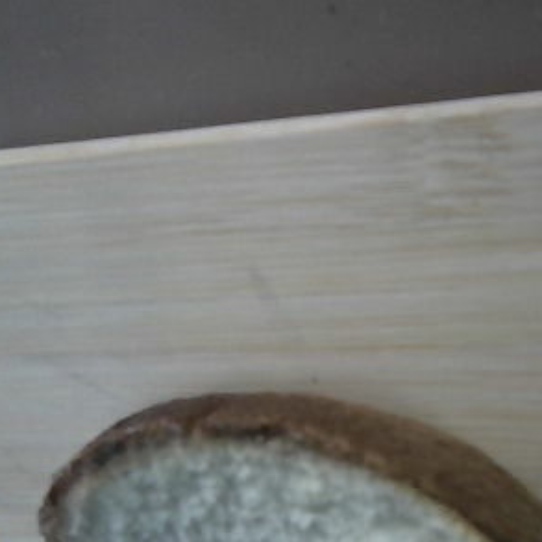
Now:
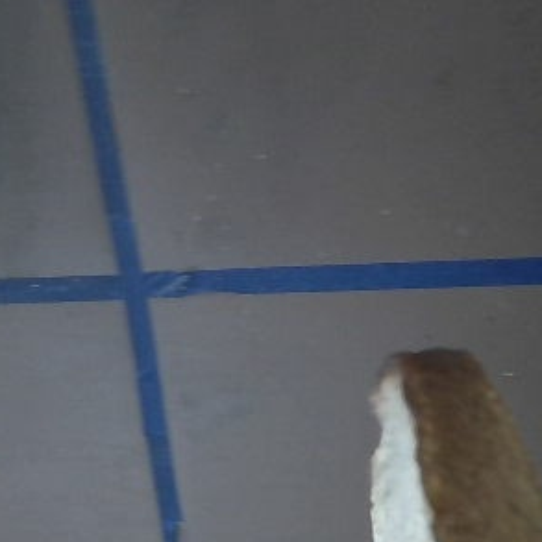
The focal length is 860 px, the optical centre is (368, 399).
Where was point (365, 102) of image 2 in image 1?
out of view
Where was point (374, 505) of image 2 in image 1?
moved
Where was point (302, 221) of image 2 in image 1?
out of view
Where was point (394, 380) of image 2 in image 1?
moved
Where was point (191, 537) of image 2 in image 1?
out of view
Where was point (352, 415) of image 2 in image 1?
out of view
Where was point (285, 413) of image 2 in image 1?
out of view
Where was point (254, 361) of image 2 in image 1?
out of view
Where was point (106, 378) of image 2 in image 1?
out of view
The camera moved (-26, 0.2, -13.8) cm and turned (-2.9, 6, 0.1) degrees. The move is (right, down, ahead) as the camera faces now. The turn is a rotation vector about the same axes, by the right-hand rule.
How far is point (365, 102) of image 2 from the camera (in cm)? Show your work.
Same point in image 1: out of view, so can't triangulate
Depth by eye ≈ 29.5 cm
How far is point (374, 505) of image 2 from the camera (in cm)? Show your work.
Same point in image 1: it moved, so can't triangulate
Depth by eye ≈ 15.0 cm
